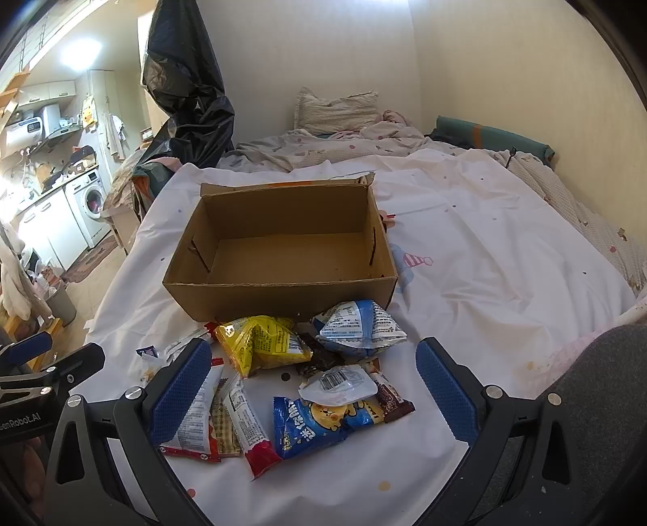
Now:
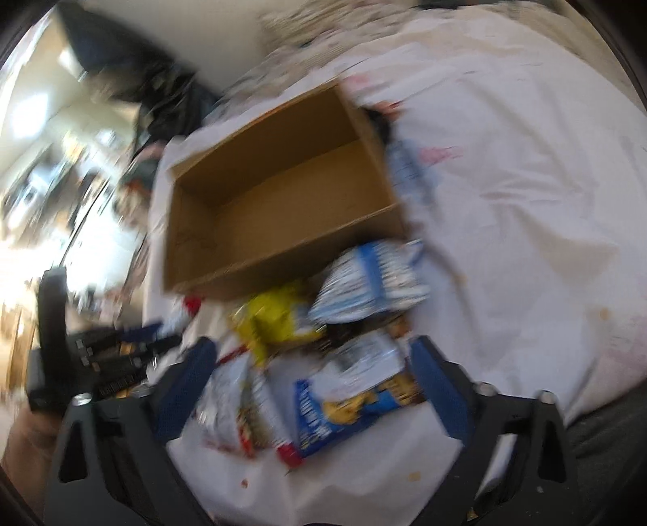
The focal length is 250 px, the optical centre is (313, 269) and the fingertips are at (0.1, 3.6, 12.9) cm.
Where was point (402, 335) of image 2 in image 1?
[377, 371]
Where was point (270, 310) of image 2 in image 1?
[268, 328]
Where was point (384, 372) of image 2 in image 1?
[365, 392]
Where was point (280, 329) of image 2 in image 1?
[274, 345]
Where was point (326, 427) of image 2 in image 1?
[310, 431]
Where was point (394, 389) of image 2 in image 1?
[369, 408]
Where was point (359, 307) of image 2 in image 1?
[352, 340]
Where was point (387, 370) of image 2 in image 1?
[368, 390]
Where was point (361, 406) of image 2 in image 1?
[344, 415]
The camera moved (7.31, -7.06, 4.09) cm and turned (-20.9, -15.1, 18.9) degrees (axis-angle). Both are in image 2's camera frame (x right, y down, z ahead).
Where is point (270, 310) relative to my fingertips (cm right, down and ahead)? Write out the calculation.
Match in image 1: (268, 328)
Lens distortion: small
With the camera's turn undone = (268, 328) rotated by (20.9, 15.1, -18.9) degrees = (340, 237)
Disparity in y = 237 − 310 = -73 px
Pixels from centre = 237 − 269 = -32 px
Depth = (focal length × move down − pixels from centre × move ahead) ÷ disparity = (250 × (-7.06) − (-32) × 4.09) ÷ (-73) = (-1765 − (-130.88)) ÷ (-73) = -1634.12 ÷ (-73) = 22.4 cm
Right of the camera = (x − centre x) × depth ÷ focal length = (270 − 313) × 22.4 ÷ 250 = -3.9 cm
Down from the camera = (y − centre y) × depth ÷ focal length = (310 − 269) × 22.4 ÷ 250 = 3.7 cm
From the fingertips = (right, down, depth) − fingertips = (-3.9, 3.7, 22.4) − (0.1, 3.6, 12.9) = (-4.0, 0.1, 9.5) cm
Would the fingertips close on that exact spot? no
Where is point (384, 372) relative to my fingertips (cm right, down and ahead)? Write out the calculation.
Match in image 1: (365, 392)
Lens distortion: noticeable, but triangulation still works here
With the camera's turn undone = (365, 392) rotated by (20.9, 15.1, -18.9) degrees = (455, 267)
Disparity in y = 267 − 372 = -105 px
Pixels from centre = 267 − 269 = -2 px
Depth = (focal length × move down − pixels from centre × move ahead) ÷ disparity = (250 × (-7.06) − (-2) × 4.09) ÷ (-105) = (-1765 − (-8.18)) ÷ (-105) = -1756.82 ÷ (-105) = 16.7 cm
Right of the camera ≈ 5.2 cm
Down from the camera ≈ 7.6 cm
From the fingertips = (right, down, depth) − fingertips = (5.2, 7.6, 16.7) − (0.1, 3.6, 12.9) = (5.1, 4.0, 3.8) cm
Would the fingertips close on that exact spot? no
